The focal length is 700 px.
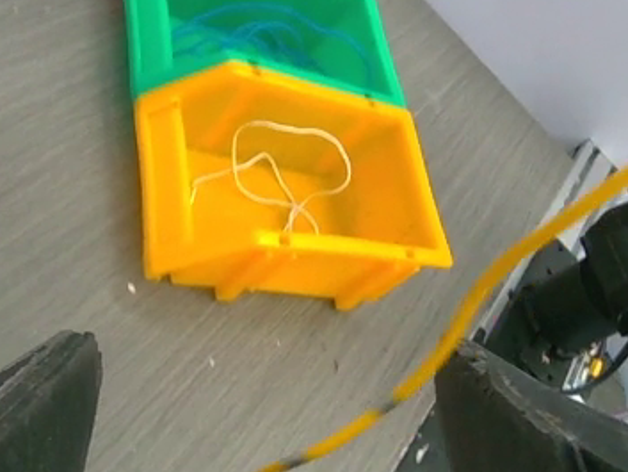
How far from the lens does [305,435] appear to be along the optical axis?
0.41 metres

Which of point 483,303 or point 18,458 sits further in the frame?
point 483,303

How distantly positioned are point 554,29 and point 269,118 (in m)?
0.45

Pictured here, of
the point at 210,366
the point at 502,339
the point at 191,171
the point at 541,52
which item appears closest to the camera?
the point at 210,366

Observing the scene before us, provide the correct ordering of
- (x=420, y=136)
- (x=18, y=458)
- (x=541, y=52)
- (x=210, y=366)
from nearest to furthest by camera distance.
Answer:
(x=18, y=458), (x=210, y=366), (x=420, y=136), (x=541, y=52)

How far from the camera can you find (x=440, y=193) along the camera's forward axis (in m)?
0.60

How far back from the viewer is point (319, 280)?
428 mm

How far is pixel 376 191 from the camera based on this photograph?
1.579ft

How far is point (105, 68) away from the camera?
46.2cm

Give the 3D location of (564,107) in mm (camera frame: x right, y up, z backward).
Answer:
(280, 143, -800)

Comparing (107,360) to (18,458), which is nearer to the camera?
(18,458)

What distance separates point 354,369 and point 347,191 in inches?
5.08

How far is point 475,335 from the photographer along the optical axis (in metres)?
0.54

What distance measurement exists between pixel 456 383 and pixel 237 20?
1.477ft

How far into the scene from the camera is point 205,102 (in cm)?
42.0

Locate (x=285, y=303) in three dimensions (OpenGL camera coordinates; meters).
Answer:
(-0.019, -0.044, -0.448)

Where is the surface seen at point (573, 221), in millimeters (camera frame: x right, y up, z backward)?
(240, 13, -658)

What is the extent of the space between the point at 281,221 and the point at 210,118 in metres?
0.09

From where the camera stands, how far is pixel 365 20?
0.53 metres

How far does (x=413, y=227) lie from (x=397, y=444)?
0.14m

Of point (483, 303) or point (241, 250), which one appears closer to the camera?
point (241, 250)

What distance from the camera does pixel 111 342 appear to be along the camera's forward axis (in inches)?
14.49

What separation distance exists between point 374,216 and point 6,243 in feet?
0.77
